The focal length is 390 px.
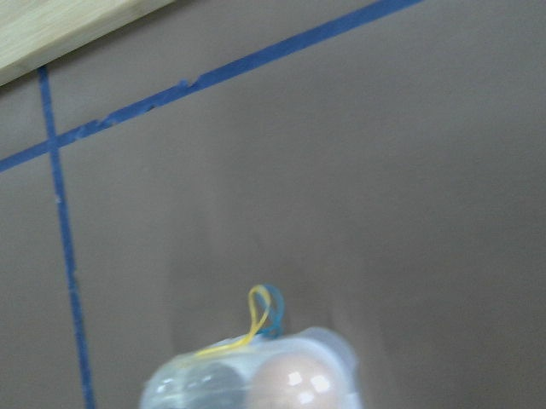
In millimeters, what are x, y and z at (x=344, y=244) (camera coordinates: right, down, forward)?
(41, 24, 229)

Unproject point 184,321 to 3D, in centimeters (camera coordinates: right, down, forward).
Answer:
(-5.9, 7.9, 26.3)

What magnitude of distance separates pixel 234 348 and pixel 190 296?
0.165 ft

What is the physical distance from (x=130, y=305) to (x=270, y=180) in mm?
136

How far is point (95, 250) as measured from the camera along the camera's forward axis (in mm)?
291

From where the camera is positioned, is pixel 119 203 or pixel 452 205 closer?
pixel 452 205

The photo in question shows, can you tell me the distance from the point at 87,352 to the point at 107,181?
126 millimetres

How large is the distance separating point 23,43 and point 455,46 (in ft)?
1.007

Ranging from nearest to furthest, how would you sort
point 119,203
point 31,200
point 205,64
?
point 205,64 < point 119,203 < point 31,200

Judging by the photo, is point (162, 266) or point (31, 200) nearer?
point (162, 266)

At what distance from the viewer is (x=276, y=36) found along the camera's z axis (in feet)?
0.813

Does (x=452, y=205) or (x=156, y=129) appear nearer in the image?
(x=452, y=205)

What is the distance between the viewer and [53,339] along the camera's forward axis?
11.79 inches

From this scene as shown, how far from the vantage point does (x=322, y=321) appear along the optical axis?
0.230 metres

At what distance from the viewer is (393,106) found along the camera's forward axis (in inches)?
8.80

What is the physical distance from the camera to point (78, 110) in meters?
0.301

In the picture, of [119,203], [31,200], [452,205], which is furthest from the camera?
[31,200]

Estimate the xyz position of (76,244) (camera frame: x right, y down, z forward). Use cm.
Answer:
(-14.9, 3.2, 29.7)

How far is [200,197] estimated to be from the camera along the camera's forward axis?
0.864 ft

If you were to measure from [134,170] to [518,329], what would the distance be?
0.253m

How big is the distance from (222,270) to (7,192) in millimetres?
205

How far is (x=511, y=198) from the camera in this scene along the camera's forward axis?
201mm

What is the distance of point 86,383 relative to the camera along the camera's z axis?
0.940 feet
